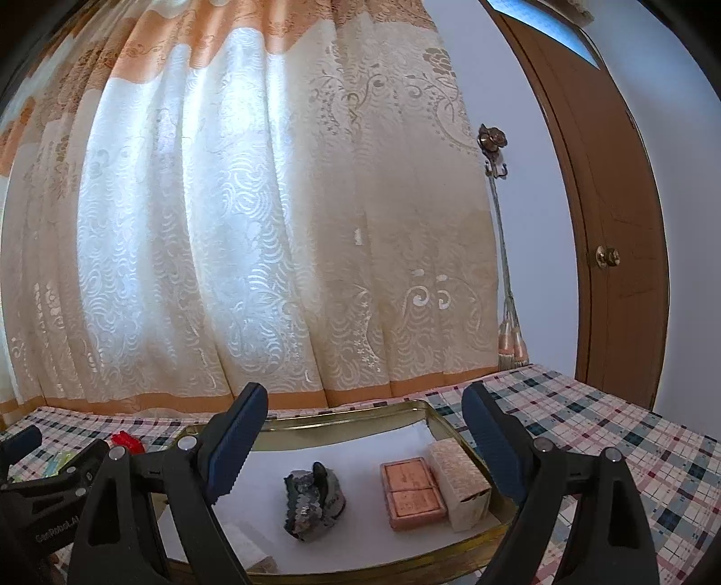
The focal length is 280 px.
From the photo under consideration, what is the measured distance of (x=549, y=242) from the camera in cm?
51.4

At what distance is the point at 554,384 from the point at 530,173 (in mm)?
456

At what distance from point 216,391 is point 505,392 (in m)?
0.453

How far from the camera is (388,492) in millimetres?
191

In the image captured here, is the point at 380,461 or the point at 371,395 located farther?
the point at 371,395

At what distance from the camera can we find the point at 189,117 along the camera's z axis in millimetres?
303

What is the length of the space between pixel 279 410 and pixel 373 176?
1.236ft

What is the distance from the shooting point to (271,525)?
170mm

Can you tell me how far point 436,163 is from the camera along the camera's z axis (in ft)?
1.199

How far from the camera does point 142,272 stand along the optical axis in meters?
0.349

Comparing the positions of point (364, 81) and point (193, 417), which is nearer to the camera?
point (364, 81)

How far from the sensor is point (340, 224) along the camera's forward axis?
0.372 metres

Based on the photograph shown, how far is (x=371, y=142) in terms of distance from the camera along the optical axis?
1.148 feet

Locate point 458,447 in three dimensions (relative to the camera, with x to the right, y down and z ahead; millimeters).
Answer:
(80, 116, 204)

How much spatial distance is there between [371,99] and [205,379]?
50.5cm

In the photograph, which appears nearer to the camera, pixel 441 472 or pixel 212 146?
pixel 441 472

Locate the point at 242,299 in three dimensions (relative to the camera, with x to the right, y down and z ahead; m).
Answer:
(-0.169, -0.016, 0.361)
